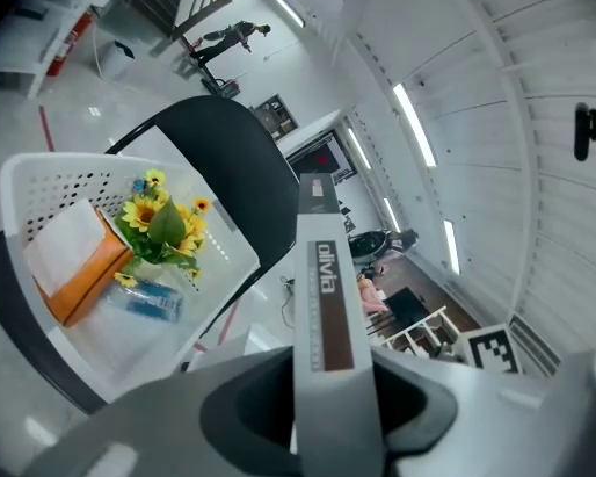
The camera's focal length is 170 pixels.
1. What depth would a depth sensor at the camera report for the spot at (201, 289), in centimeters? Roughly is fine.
38
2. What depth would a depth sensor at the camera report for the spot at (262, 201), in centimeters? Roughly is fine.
41
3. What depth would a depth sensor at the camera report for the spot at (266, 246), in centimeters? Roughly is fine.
41
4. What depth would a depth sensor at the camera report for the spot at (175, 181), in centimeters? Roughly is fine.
34
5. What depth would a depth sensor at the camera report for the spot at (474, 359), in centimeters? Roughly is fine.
9
